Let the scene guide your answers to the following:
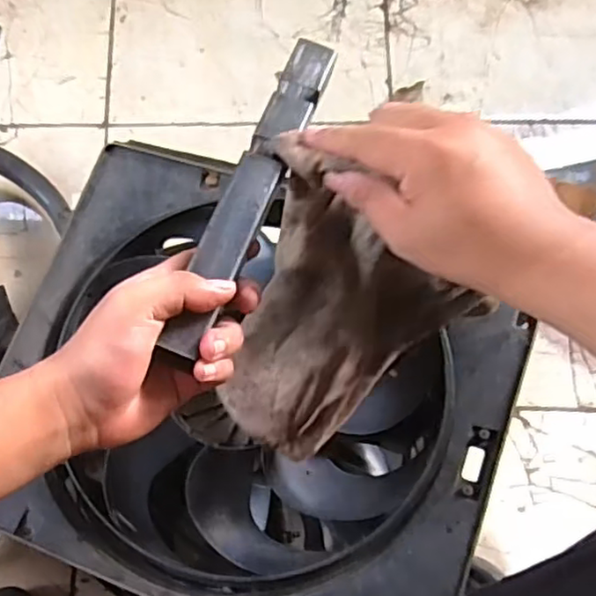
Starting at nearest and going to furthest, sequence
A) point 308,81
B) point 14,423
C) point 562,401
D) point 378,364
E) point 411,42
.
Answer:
point 14,423 < point 308,81 < point 378,364 < point 562,401 < point 411,42

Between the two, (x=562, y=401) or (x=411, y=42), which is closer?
(x=562, y=401)

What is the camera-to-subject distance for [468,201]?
37.7 centimetres

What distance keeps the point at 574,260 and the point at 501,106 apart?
68.9 centimetres

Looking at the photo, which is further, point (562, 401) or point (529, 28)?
point (529, 28)

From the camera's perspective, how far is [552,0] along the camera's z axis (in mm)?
1076

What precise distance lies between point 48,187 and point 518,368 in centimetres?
59.9

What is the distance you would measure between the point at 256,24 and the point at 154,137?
229 millimetres

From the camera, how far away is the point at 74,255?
2.102 feet

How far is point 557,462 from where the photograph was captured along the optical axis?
0.84m

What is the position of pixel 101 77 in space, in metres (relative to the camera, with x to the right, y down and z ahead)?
(-0.289, -0.313, 0.930)

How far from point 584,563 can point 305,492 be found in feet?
0.81

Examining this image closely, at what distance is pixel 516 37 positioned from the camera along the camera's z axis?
3.425 ft

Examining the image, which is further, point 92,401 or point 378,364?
point 378,364

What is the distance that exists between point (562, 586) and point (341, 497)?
0.722ft

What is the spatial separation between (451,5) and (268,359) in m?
0.73

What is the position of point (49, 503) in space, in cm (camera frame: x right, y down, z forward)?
(-22.8, 19.0, 53.4)

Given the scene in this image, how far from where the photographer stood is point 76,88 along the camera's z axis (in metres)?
0.91

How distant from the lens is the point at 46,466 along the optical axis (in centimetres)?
34.0

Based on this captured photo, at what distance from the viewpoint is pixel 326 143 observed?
42.0 cm

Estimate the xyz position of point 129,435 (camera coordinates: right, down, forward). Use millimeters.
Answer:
(-103, 84, 368)

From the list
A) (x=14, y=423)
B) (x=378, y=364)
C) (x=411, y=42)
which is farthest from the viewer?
(x=411, y=42)

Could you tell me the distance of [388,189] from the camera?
404mm
